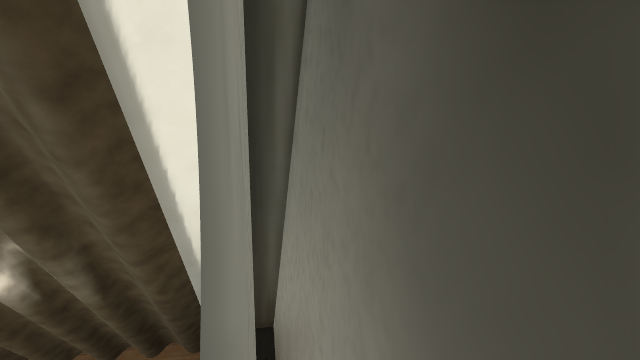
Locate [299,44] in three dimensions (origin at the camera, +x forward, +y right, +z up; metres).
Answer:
(0.786, -0.043, 0.284)

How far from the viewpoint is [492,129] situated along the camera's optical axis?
0.18 m

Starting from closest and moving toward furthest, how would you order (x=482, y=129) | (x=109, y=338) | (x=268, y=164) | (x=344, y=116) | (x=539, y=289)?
(x=539, y=289)
(x=482, y=129)
(x=344, y=116)
(x=268, y=164)
(x=109, y=338)

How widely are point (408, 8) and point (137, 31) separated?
0.62 m

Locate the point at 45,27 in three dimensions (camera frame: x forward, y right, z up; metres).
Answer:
(0.601, -0.440, 0.245)

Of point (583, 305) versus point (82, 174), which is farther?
point (82, 174)

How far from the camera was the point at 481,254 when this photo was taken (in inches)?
7.72

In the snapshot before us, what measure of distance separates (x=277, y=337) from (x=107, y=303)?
922 mm

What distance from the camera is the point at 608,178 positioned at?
0.410 feet

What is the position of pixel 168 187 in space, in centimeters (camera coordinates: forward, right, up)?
(112.1, -45.3, -2.2)

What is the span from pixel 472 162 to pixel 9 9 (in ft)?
2.25

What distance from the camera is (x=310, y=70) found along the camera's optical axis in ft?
2.31

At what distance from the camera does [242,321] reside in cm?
7.6

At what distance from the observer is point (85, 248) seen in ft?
4.02

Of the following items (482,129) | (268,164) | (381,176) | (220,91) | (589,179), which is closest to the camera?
(220,91)

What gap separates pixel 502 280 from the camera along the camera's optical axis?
0.18 metres

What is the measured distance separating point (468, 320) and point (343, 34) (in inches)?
14.20

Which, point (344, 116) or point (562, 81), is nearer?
point (562, 81)

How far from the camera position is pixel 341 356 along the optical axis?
0.53 m

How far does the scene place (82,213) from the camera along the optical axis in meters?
1.08

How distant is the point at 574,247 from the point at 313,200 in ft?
1.94

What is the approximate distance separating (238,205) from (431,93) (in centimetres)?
20.0

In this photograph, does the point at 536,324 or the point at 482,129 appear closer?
the point at 536,324
